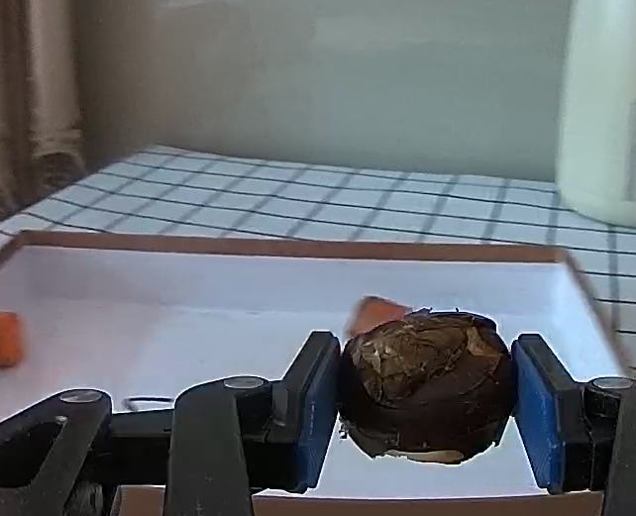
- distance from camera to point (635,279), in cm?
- about 47.1cm
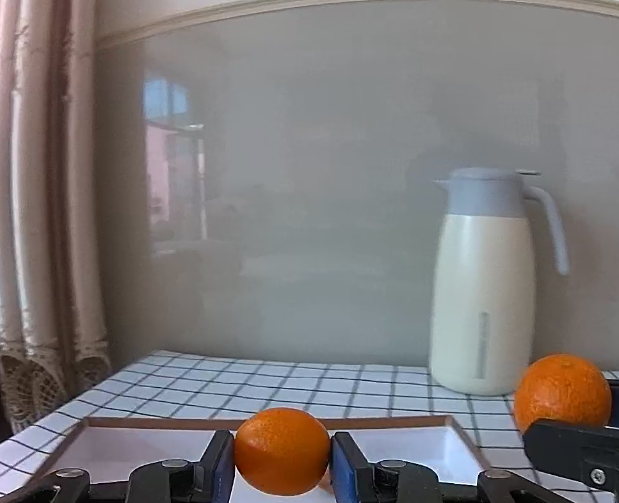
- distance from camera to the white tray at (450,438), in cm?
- about 38.0cm
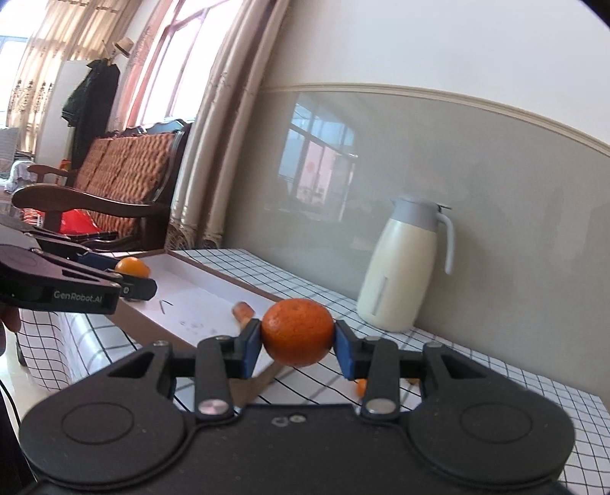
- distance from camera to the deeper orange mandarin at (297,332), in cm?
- about 13.0cm
